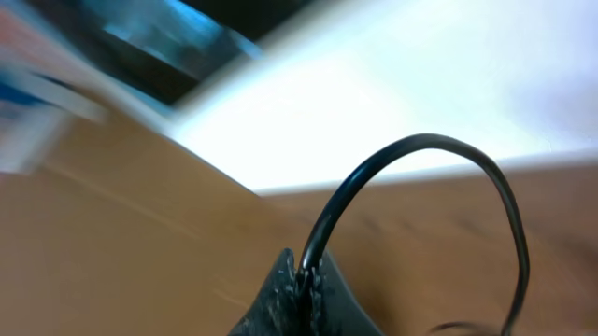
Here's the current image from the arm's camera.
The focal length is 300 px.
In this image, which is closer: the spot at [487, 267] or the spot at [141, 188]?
The spot at [487, 267], I think.
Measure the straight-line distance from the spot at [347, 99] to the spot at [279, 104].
Close to 14.8 centimetres.
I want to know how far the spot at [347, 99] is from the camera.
Looks like 52.7 centimetres.
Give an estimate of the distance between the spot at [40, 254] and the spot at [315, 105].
That's roughly 72.5 centimetres.
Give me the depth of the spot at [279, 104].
Roughly 61.1 centimetres.
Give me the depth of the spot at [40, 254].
The depth is 70.5 centimetres.
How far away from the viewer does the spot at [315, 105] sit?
It's roughly 57.5 centimetres from the lens.
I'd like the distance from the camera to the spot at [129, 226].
The depth is 83.2 centimetres.
